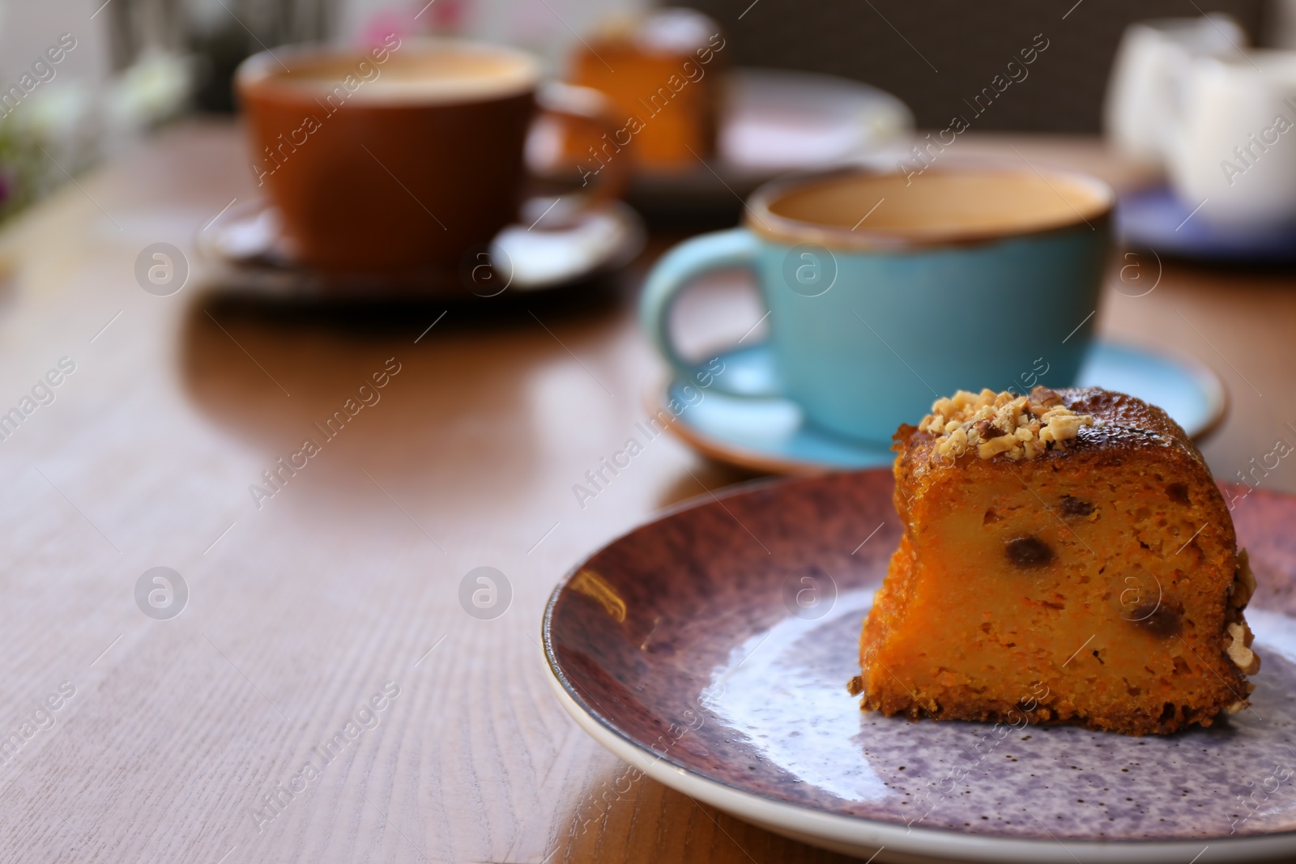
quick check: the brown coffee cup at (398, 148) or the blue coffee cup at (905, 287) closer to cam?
The blue coffee cup.
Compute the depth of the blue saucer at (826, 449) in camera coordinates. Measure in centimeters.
56.1 cm.
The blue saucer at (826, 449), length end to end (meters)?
0.151 m.
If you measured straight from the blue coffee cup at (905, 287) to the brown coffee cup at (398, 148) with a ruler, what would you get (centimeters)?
19.4 cm.
